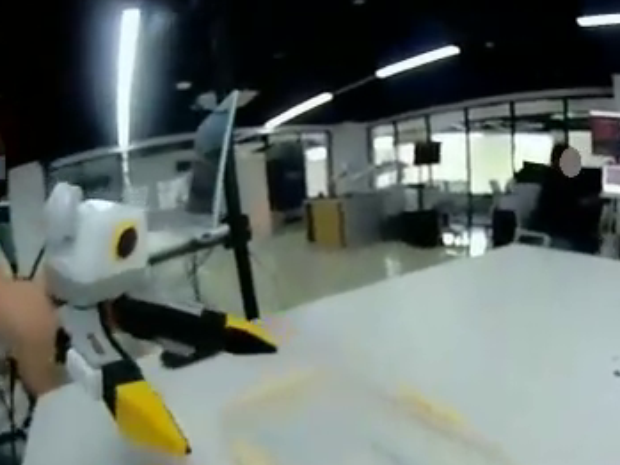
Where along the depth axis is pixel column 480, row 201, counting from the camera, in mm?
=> 4630 millimetres
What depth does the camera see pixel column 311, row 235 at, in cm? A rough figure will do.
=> 531 centimetres
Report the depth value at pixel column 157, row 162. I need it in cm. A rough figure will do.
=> 507 centimetres
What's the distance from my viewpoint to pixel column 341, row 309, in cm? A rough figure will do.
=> 61 centimetres
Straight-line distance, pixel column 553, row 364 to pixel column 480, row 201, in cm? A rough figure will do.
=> 477 centimetres
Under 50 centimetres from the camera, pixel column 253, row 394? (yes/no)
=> yes
